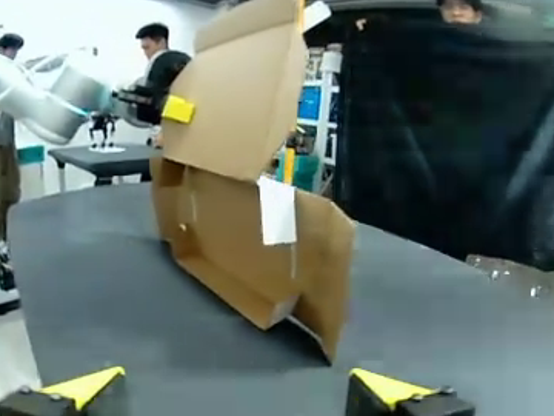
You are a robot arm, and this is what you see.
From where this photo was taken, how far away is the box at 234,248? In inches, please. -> About 14.9 inches
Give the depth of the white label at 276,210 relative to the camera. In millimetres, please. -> About 259 millimetres
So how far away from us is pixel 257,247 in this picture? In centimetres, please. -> About 34.4 centimetres
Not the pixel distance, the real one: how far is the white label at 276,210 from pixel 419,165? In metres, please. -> About 0.864 metres
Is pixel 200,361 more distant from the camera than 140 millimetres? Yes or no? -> Yes
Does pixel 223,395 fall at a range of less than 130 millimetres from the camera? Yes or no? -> No
